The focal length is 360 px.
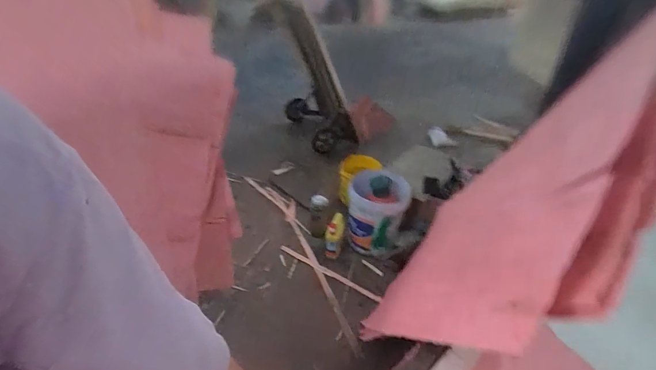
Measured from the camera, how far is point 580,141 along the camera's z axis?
0.987m

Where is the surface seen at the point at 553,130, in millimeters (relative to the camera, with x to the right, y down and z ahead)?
(646, -155, 1020)

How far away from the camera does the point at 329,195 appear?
2.147 meters

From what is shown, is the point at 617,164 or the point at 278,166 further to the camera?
the point at 278,166

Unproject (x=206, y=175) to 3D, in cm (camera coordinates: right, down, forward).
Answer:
(-45.1, -3.5, 132.9)

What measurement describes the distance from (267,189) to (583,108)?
69.79 inches

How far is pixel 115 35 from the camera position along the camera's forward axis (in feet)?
3.959

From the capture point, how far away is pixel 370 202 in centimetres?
166.5

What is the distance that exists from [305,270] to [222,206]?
567 millimetres

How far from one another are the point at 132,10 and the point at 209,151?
0.513 m

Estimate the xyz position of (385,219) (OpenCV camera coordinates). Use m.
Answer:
(0.263, 0.157, 1.641)

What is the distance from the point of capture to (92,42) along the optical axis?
1.217 meters

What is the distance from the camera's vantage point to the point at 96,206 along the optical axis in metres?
0.211

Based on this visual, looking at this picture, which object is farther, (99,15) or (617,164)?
(99,15)

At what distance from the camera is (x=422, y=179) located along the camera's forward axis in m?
2.011

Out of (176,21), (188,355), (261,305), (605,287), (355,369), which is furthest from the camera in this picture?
(261,305)

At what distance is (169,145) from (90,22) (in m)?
0.471

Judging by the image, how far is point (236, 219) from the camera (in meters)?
1.490

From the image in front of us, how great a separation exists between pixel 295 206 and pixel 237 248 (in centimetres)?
44.4

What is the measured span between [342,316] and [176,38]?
1.273 metres

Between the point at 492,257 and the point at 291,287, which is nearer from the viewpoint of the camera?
the point at 492,257

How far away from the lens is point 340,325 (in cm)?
155.6

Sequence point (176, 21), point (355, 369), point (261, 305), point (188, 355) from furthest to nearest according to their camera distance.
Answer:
point (261, 305) > point (355, 369) > point (176, 21) > point (188, 355)
